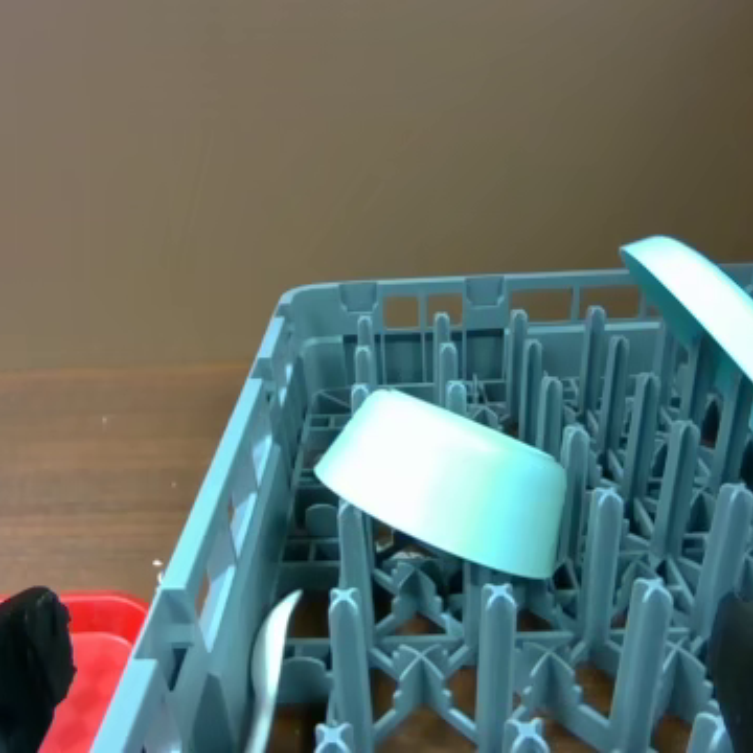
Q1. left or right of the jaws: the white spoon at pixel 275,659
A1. Left

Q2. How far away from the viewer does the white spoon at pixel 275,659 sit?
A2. 0.271 m

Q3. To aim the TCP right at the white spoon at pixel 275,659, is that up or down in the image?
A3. Down

